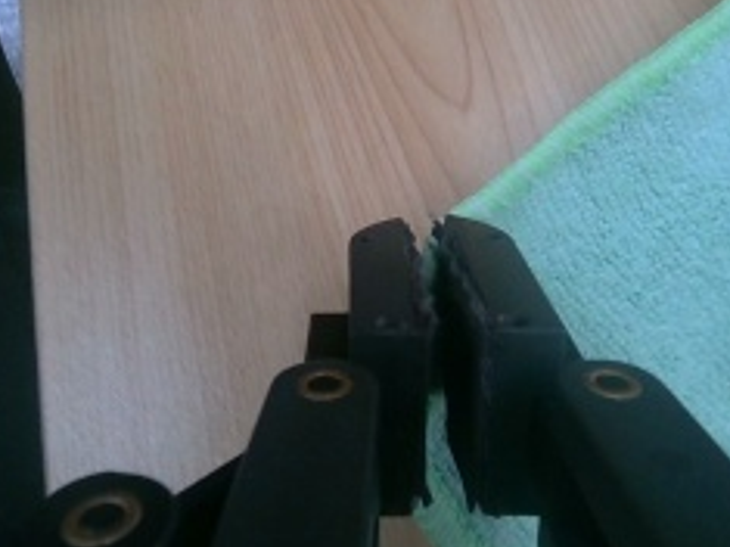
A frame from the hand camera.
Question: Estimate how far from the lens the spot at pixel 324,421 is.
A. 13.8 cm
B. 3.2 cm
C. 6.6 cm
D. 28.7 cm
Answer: C. 6.6 cm

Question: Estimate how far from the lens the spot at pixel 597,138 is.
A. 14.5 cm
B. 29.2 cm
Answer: A. 14.5 cm

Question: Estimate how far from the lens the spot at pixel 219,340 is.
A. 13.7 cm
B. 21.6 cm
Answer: A. 13.7 cm

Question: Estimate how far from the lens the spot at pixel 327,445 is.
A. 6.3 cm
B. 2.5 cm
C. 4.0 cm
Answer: A. 6.3 cm

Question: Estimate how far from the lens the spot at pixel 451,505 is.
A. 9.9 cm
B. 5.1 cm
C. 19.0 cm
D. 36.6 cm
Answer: A. 9.9 cm

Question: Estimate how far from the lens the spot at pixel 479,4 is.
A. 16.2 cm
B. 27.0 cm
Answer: A. 16.2 cm

